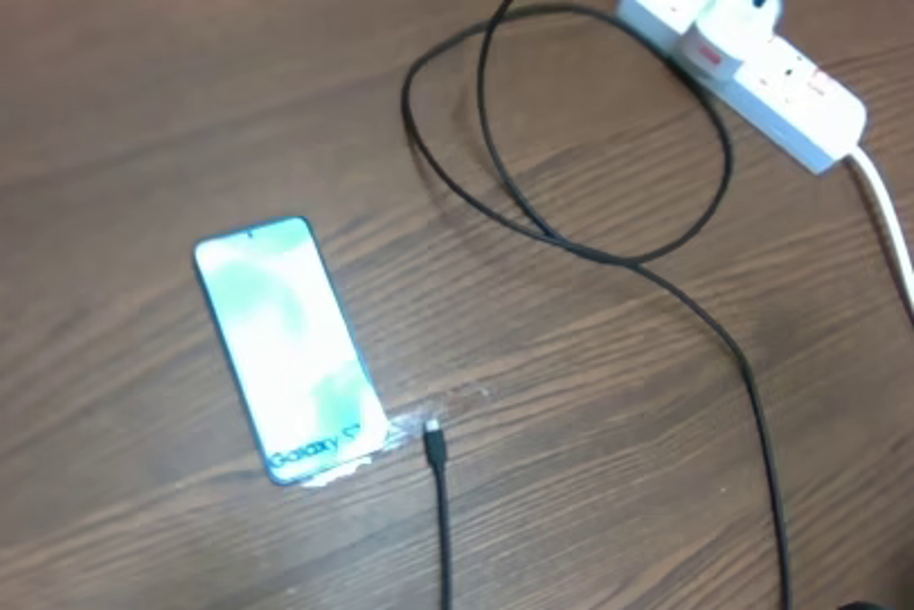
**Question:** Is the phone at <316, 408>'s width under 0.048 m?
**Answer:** No

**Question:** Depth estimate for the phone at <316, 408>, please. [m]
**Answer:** Roughly 0.440 m

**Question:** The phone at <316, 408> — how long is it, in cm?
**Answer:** Roughly 15.7 cm

